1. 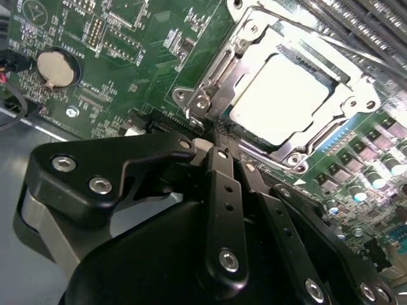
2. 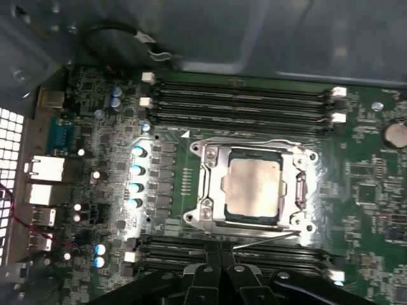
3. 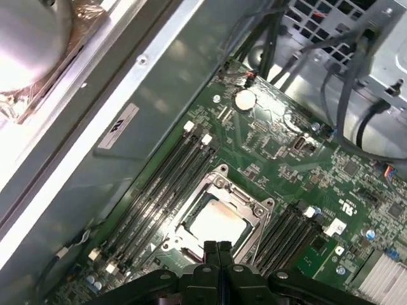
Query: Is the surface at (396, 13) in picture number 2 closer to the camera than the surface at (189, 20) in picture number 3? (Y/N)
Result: N.
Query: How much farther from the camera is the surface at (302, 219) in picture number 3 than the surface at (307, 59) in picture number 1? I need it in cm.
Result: 10.8 centimetres.
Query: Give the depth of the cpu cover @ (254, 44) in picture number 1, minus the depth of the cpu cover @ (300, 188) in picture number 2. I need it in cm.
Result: -7.0 centimetres.
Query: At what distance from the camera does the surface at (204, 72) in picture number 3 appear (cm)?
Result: 22.8 centimetres.
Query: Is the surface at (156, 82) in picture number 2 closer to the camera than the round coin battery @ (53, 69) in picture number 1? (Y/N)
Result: N.
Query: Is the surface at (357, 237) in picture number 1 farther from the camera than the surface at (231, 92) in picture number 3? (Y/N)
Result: N.
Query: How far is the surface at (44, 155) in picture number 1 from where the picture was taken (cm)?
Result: 7.0 centimetres.
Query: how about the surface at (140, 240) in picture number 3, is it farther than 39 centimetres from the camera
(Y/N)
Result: N.
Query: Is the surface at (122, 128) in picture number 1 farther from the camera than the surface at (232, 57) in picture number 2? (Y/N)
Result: N.
